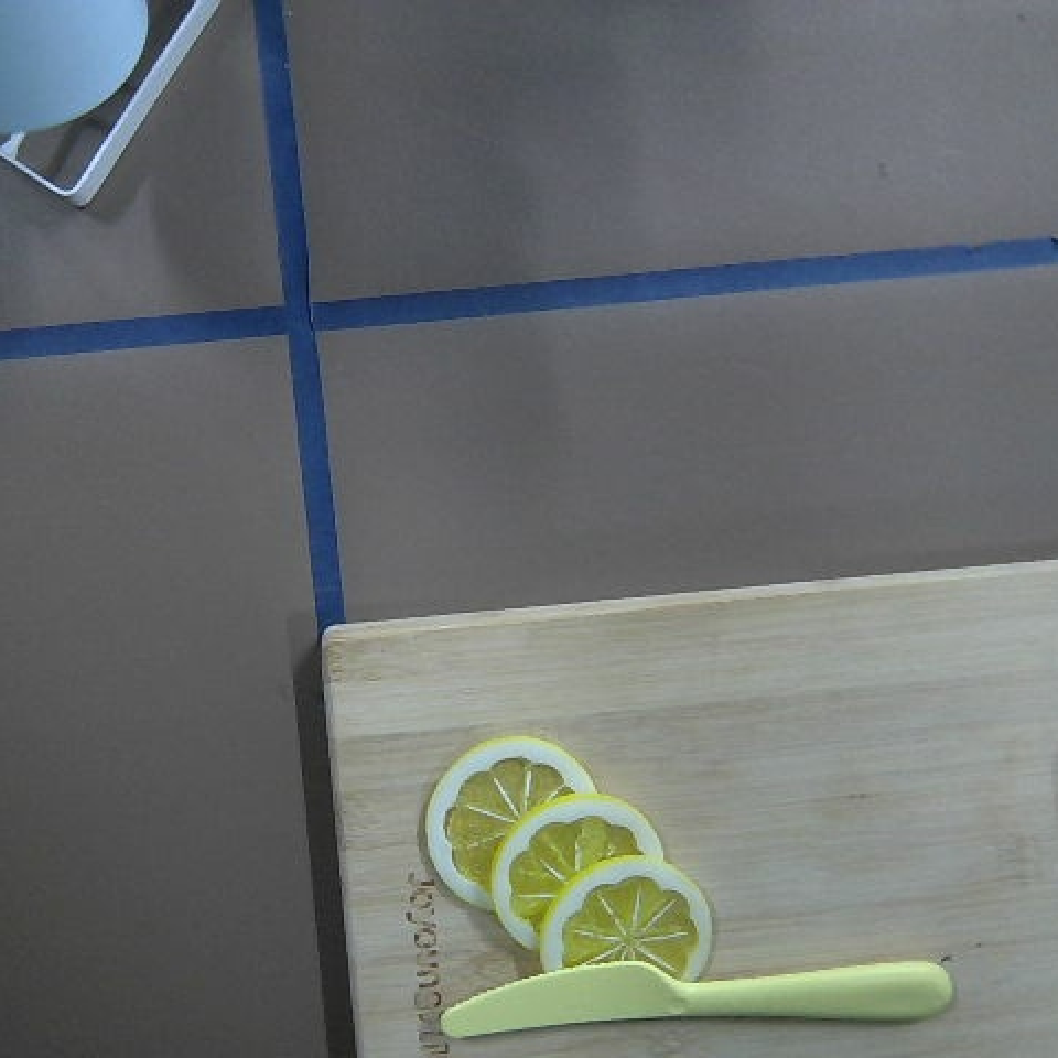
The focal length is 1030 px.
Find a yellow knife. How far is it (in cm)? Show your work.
Location: (609, 990)
Edge pixels: (463, 1002), (952, 983)
Apparent size = √((952 - 463)² + (1002 - 983)²) = 489 px
Real size ≈ 16.8 cm
Distance from the camera = focal length · real size / apparent size = 1030 · 16.8 / 489 = 35.4 cm
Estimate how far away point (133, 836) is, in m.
0.35
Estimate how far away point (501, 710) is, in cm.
34.2
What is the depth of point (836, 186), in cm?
35.4
